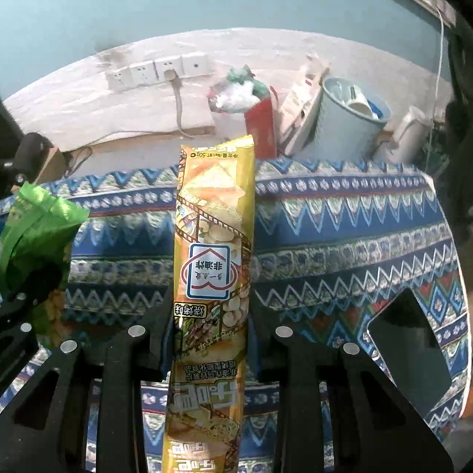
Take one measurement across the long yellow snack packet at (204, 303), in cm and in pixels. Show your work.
Real span ≈ 3.1 cm
Endpoints: (174, 302), (248, 306)
Apparent span = √((248 - 174)² + (306 - 302)²) = 74 px
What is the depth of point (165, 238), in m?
0.231
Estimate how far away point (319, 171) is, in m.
0.228
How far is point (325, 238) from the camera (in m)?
0.215
